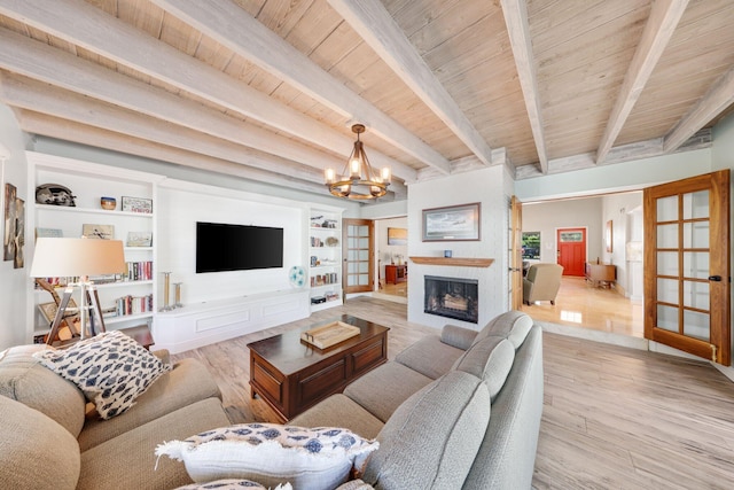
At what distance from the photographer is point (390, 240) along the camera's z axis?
8.16 metres

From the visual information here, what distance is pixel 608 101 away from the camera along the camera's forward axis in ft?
7.02

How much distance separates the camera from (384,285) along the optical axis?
762 cm

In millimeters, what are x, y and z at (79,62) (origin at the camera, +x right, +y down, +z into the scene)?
(-1859, -1180, 1610)

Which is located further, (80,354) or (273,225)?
(273,225)

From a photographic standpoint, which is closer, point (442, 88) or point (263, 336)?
point (442, 88)

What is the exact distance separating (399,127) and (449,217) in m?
1.70

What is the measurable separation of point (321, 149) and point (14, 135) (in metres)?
2.64

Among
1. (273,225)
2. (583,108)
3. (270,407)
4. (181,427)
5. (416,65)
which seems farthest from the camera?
(273,225)

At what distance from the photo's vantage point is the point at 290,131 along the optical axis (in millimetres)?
2209

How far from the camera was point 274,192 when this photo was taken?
4.50 m

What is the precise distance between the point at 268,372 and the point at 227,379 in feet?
2.88

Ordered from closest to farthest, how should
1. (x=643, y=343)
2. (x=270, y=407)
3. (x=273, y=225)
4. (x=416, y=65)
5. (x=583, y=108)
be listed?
(x=416, y=65) < (x=270, y=407) < (x=583, y=108) < (x=643, y=343) < (x=273, y=225)

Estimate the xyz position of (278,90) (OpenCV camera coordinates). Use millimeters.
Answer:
(-704, -1227, 1973)

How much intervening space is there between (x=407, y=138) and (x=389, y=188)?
7.64 ft

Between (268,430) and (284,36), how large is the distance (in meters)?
1.95

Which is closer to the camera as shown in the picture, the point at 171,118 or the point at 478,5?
the point at 478,5

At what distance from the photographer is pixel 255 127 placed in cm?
253

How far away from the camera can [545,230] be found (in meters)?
8.77

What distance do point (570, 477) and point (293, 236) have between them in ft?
14.7

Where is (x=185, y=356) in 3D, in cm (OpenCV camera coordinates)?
(-211, 129, 288)

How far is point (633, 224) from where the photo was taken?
18.1 feet

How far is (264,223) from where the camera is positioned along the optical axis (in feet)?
14.1
